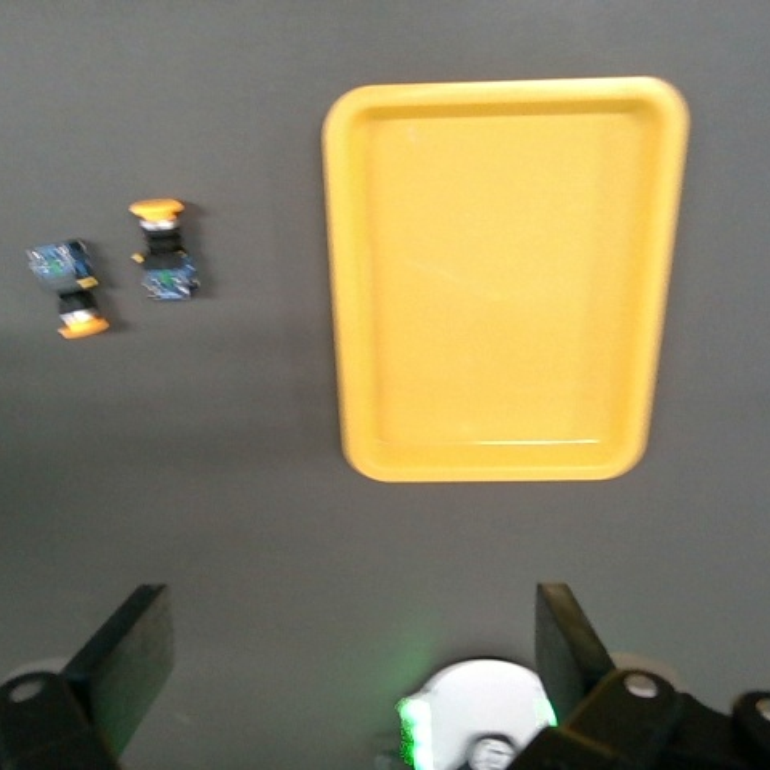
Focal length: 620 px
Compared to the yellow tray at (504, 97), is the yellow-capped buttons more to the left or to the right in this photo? left
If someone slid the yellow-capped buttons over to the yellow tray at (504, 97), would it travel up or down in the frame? up
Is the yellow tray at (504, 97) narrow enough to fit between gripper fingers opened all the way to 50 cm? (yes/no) yes
